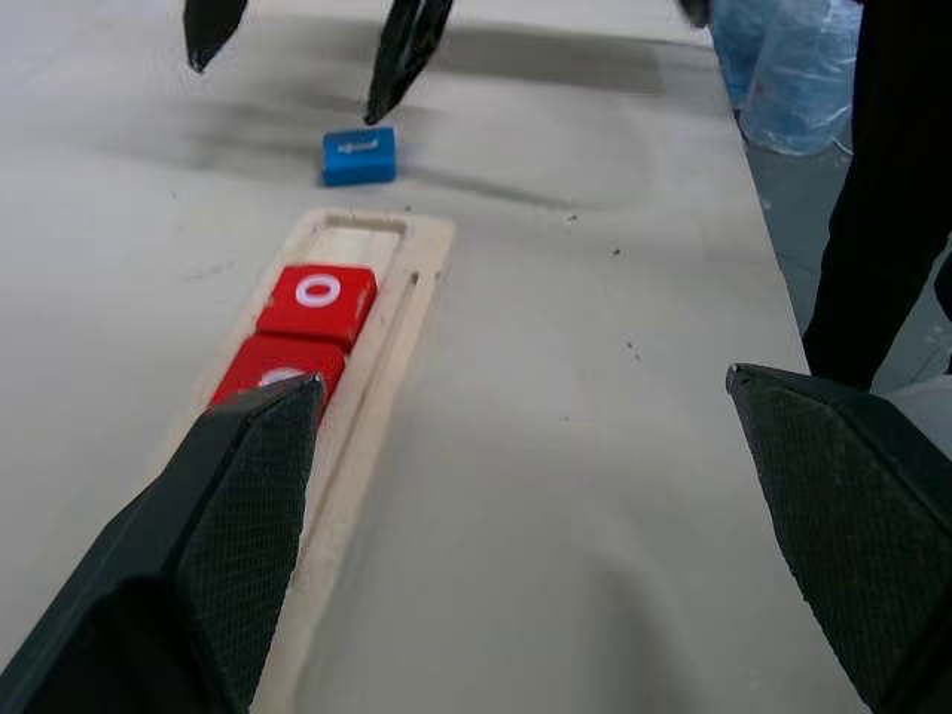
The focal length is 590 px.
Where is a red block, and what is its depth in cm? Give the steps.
Location: (319, 301)
Endpoints: (273, 291), (368, 312)
Size in the image = √((368 − 273)² + (312 − 291)²) = 97 px
True size ≈ 3.3 cm
Depth = focal length × true size / size in the image = 590 × 3.3 / 97 = 20.1 cm
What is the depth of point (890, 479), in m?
0.06
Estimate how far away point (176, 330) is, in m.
0.20
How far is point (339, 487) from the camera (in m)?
0.15
